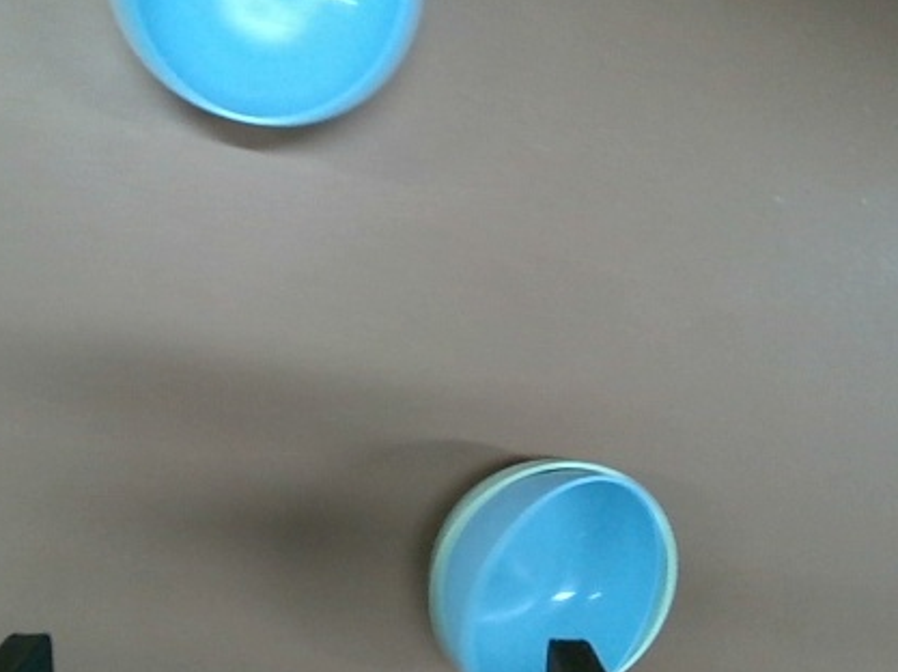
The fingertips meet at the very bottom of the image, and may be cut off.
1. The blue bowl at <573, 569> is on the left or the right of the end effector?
right
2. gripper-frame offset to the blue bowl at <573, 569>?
right by 133 millimetres, down by 94 millimetres, forward by 301 millimetres
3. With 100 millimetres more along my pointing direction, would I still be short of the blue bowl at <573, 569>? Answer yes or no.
yes
